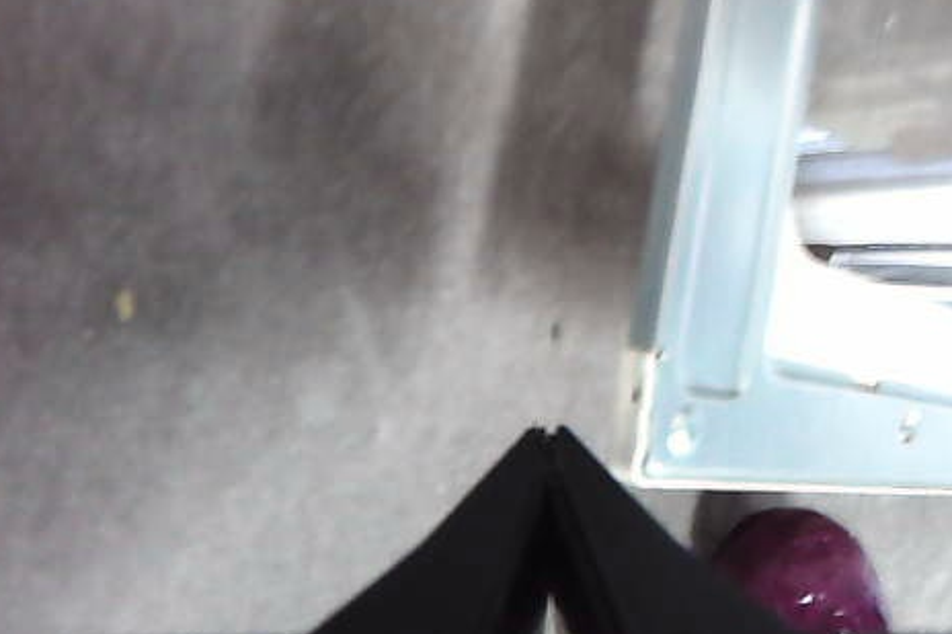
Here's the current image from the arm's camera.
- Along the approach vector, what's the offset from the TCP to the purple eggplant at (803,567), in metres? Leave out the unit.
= 0.071
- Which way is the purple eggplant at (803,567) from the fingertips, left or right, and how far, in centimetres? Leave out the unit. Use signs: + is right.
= +5.7
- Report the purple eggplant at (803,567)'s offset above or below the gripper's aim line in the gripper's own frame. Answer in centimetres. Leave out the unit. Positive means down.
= +6.7
